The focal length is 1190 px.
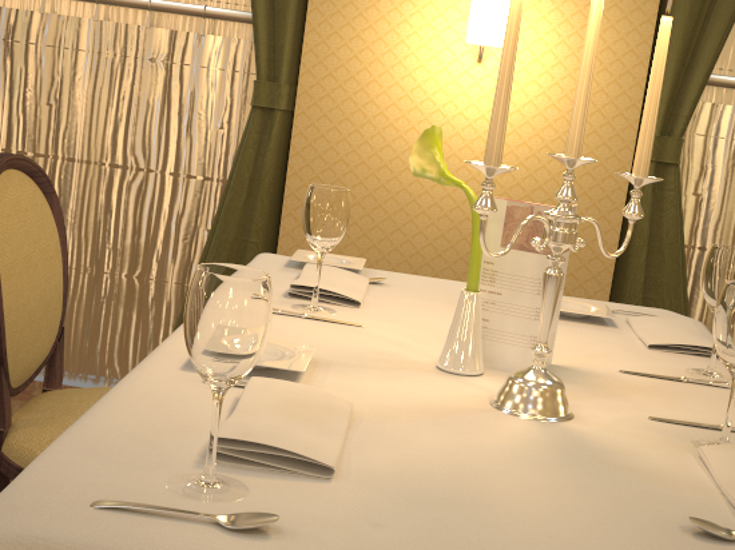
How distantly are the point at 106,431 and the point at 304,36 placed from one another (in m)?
2.57

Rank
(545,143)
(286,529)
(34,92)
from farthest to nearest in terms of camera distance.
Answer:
(34,92), (545,143), (286,529)

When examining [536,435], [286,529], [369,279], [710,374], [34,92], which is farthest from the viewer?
[34,92]

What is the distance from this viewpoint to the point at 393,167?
12.4 feet

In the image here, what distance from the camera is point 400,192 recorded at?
3800 millimetres

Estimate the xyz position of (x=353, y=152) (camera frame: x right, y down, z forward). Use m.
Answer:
(-0.05, -0.39, 3.79)

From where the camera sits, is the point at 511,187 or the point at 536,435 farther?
the point at 511,187

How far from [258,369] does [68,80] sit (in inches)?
101

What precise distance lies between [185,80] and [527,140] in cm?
116

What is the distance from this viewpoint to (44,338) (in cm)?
237

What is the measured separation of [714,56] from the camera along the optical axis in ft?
12.1

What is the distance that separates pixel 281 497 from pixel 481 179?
8.70ft

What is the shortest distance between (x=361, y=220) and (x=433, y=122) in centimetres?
39

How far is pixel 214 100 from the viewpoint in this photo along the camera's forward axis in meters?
3.98

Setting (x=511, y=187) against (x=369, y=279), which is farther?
(x=511, y=187)

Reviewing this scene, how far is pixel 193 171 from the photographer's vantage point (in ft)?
13.2

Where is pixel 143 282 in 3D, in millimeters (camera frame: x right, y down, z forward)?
(-772, 25, 4084)

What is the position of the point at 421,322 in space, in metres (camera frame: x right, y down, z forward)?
(0.10, 0.09, 2.20)

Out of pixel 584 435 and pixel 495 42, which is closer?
pixel 584 435

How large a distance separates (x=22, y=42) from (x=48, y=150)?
37cm

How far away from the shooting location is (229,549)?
1.07 meters

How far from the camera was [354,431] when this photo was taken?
148 centimetres

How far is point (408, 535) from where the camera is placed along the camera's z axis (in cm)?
116
